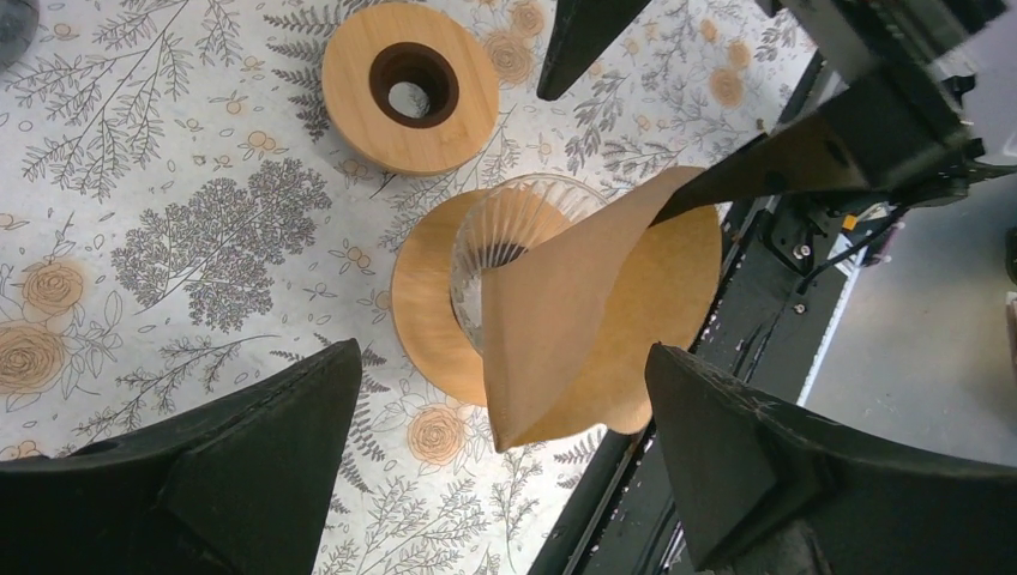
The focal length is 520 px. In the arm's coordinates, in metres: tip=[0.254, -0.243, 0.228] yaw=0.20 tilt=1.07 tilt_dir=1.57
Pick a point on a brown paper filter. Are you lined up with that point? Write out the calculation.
Brown paper filter: at (605, 292)
Where the gripper would land if lowered straight down: (423, 364)
Gap right in the image ≈ 0.037 m
Gap up in the image ≈ 0.021 m
Image right, in the arm's axes = (cos(yaw), sin(yaw)) = (cos(0.20), sin(0.20)) = (0.980, 0.199)
Image up, in the arm's axes = (-sin(yaw), cos(yaw)) = (-0.199, 0.980)
Move = gap right × image right + gap up × image up = 0.037 × (0.980, 0.199) + 0.021 × (-0.199, 0.980) = (0.032, 0.028) m
Target = tip + move = (0.254, -0.243) + (0.032, 0.028) = (0.286, -0.215) m
Distance to move = √(0.032² + 0.028²) = 0.043 m
Lined up (within 0.02 m)? 0.043 ≥ 0.02, so no
